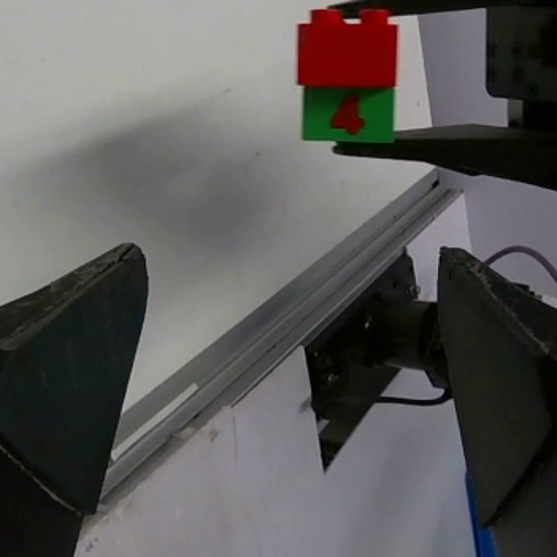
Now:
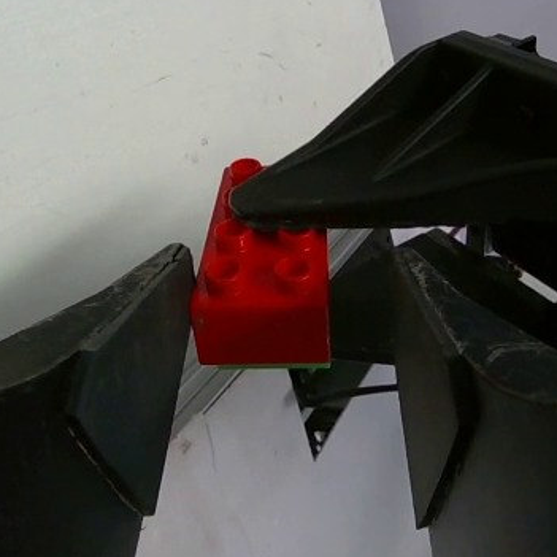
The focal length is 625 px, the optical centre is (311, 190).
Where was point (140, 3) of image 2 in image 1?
[216, 20]
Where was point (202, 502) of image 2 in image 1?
[221, 491]
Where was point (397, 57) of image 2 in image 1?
[432, 99]
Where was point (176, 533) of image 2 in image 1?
[196, 517]
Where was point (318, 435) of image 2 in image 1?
[330, 448]
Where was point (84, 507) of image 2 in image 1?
on the gripper
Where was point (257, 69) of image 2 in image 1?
hidden
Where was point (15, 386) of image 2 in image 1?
on the gripper
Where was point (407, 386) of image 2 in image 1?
on the gripper
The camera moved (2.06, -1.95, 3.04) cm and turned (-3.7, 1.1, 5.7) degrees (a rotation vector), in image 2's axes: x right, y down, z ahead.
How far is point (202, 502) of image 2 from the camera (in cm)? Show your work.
In image 1: (221, 491)
Lens distortion: small
With the camera's turn undone = (221, 491) rotated by (3.7, -1.1, -5.7) degrees = (239, 451)
Parallax in y = 451 - 502 = -51 px
Pixels from centre = 451 - 190 = 261 px
Depth = (focal length · move down - pixels from centre · move ahead) / parallax = (625 · (-1.95) - 261 · 3.04) / (-51) = (-1218.75 - 793.44) / (-51) = -2012.19 / (-51) = 39.5 cm
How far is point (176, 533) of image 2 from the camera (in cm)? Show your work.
In image 1: (196, 517)
Lens distortion: small
With the camera's turn undone = (196, 517) rotated by (3.7, -1.1, -5.7) degrees = (218, 478)
Parallax in y = 478 - 533 = -55 px
Pixels from centre = 478 - 190 = 288 px
Depth = (focal length · move down - pixels from centre · move ahead) / parallax = (625 · (-1.95) - 288 · 3.04) / (-55) = (-1218.75 - 875.52) / (-55) = -2094.27 / (-55) = 38.1 cm
